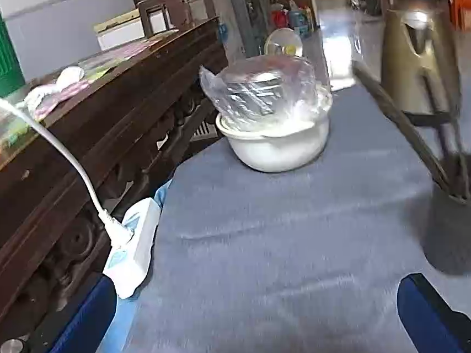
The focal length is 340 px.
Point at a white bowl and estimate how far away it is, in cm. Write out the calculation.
Location: (289, 151)
Edge pixels: (229, 143), (326, 142)
Apparent size = √((326 - 229)² + (143 - 142)²) = 97 px
True size ≈ 14.4 cm
Distance from the camera = focal length · true size / apparent size = 340 · 14.4 / 97 = 50.5 cm
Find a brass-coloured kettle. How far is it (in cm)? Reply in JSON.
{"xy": [418, 36], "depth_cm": 44.5}
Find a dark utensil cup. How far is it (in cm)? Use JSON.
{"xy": [461, 228], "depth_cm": 25.0}
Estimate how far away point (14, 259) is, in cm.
28.5
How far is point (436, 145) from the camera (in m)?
0.47
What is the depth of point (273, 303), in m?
0.32
